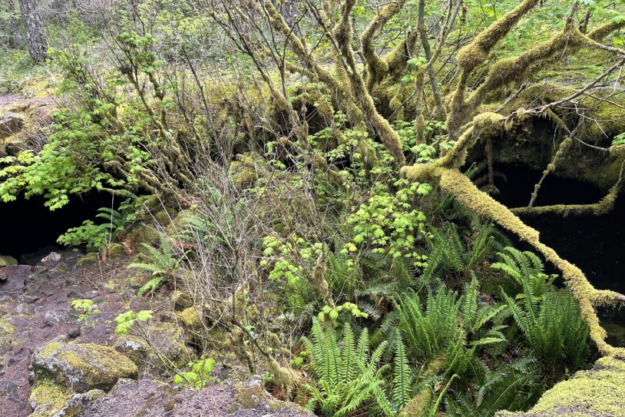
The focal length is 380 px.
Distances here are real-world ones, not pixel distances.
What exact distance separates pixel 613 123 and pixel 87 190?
8626mm

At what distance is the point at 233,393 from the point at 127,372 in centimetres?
204

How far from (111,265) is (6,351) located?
8.05 feet

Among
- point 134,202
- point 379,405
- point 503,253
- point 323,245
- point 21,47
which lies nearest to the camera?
point 379,405

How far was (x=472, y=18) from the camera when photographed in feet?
21.5

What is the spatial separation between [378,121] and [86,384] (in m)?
4.77

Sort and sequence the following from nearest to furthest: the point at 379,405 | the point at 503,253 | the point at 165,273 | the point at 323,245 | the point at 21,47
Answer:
the point at 379,405 < the point at 323,245 < the point at 503,253 < the point at 165,273 < the point at 21,47

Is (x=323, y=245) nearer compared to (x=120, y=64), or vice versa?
(x=323, y=245)

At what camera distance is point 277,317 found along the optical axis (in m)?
5.01

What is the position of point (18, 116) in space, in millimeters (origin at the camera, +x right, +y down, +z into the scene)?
(-6330, -1986, 8083)

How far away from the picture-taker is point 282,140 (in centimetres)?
482

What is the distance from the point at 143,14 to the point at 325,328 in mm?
8393

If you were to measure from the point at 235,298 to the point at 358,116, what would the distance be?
13.0 ft

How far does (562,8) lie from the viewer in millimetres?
5103

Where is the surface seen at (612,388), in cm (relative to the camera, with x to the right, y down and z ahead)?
(182, 110, 228)

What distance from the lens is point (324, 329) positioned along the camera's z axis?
4.26m

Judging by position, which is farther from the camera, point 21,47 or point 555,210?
point 21,47

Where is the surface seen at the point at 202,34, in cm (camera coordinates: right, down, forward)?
(-270, -428, 922)

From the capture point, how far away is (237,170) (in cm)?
777

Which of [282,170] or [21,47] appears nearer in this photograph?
[282,170]

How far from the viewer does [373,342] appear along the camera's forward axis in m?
4.52

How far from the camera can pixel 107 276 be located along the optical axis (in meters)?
6.98

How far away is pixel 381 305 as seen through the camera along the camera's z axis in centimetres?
502
